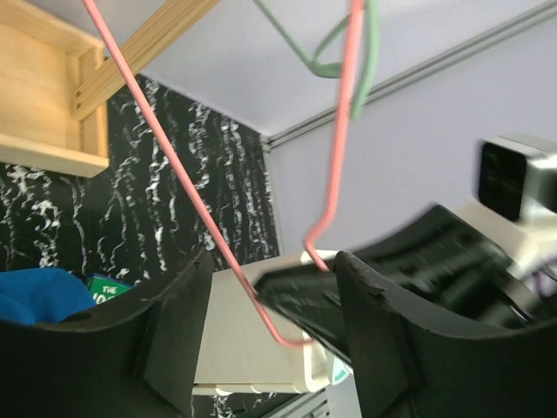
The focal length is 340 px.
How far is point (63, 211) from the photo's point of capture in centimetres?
50.4

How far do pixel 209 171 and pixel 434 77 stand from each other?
23.79 inches

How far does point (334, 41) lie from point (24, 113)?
58.3cm

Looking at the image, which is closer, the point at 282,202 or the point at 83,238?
the point at 83,238

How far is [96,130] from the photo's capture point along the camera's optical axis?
53.5 centimetres

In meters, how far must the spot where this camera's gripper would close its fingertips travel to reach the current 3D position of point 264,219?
0.77

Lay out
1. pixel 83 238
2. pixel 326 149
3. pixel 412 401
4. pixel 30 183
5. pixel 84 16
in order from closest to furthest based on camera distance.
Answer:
pixel 412 401 → pixel 30 183 → pixel 83 238 → pixel 84 16 → pixel 326 149

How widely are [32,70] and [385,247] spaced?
23.53 inches

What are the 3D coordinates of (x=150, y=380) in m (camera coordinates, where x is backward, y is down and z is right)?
(-0.077, 0.039, -0.030)

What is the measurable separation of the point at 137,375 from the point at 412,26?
84.0 cm

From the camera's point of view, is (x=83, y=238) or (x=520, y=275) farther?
(x=83, y=238)

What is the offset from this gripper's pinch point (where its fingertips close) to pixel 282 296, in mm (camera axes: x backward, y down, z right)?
(-30, 25, 3)

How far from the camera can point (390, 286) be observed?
0.10m

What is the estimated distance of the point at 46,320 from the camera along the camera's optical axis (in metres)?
0.41

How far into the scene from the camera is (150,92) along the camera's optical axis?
715mm

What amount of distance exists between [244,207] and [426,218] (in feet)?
2.26

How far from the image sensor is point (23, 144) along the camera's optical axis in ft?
1.42

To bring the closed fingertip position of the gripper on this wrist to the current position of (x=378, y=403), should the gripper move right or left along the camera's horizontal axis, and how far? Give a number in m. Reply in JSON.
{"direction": "right", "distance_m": 0.027}

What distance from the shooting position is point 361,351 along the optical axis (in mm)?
103

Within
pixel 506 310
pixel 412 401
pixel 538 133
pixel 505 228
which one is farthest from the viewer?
pixel 538 133

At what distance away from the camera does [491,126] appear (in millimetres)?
765

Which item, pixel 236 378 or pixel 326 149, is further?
pixel 326 149

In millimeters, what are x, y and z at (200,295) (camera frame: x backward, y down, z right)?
(-124, 31, -29)

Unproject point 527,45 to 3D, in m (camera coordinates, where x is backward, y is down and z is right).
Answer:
(-0.736, -0.365, 0.544)

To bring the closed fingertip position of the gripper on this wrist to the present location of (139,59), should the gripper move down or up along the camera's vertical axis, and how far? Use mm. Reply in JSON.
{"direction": "up", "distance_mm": 225}

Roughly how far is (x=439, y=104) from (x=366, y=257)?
2.564 feet

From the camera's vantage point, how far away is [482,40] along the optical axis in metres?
0.77
